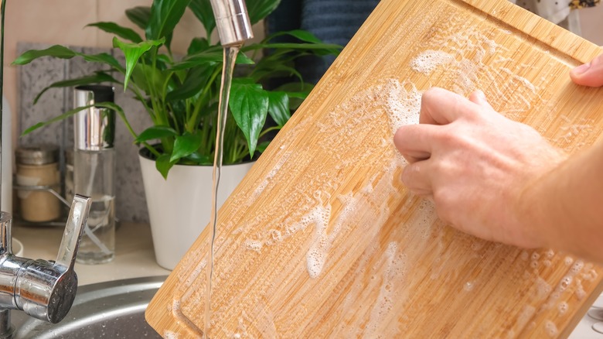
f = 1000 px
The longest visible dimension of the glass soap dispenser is 7.8 inches.
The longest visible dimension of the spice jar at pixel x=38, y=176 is 3.5 inches.
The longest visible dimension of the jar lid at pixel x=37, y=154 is 1.9 inches.
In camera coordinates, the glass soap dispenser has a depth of 44.1 inches.
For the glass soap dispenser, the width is 1.8 inches.
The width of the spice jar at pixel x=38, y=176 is 2.0 inches.
